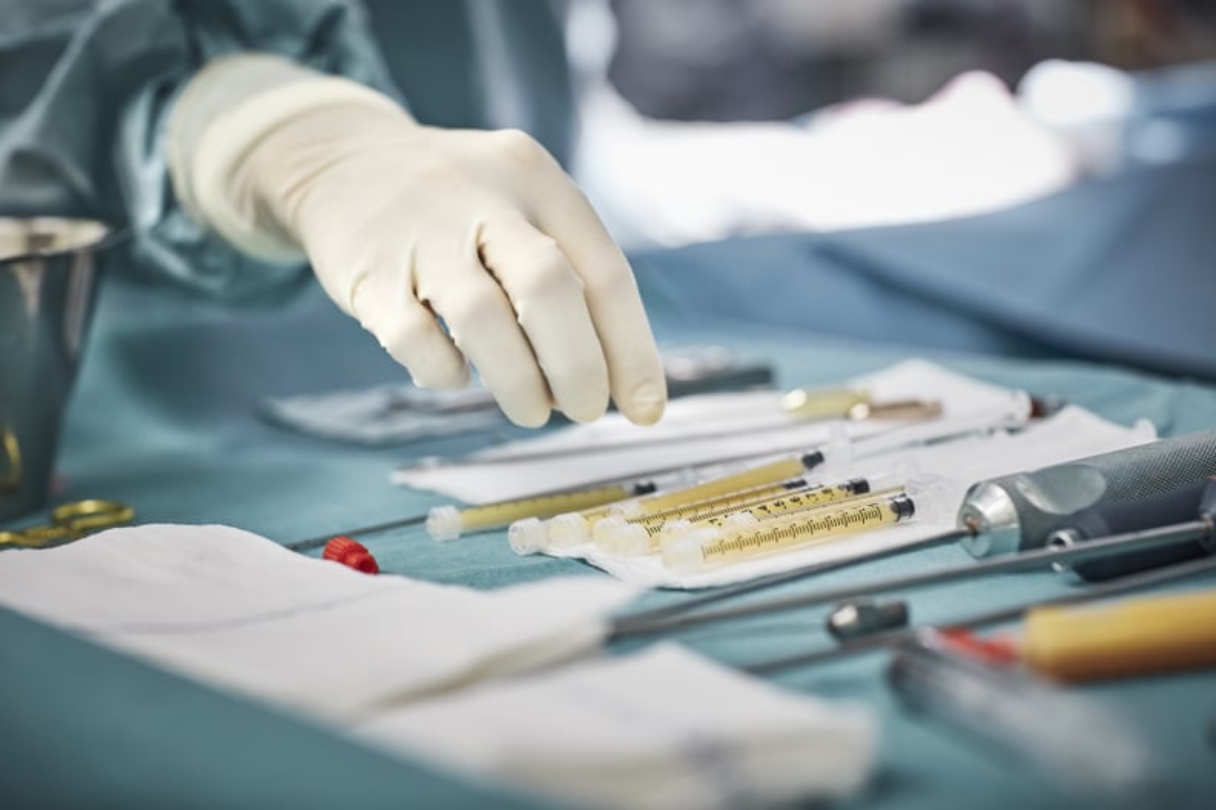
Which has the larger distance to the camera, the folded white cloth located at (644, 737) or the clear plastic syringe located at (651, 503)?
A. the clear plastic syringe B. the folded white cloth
A. the clear plastic syringe
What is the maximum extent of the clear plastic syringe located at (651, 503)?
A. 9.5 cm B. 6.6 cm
A. 9.5 cm
